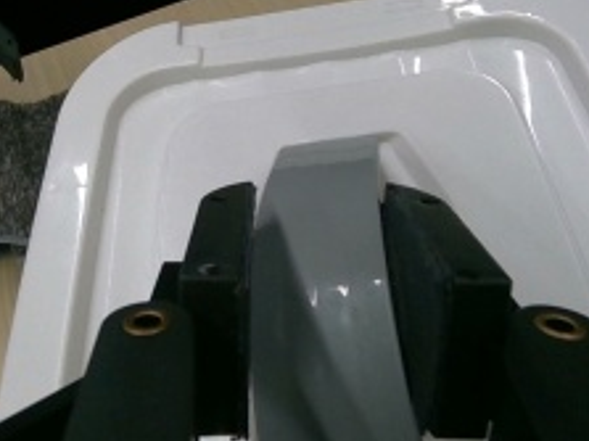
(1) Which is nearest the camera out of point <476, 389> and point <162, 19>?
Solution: point <476, 389>
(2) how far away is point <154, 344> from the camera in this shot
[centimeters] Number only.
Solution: 6.4
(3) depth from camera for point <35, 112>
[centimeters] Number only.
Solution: 43.8
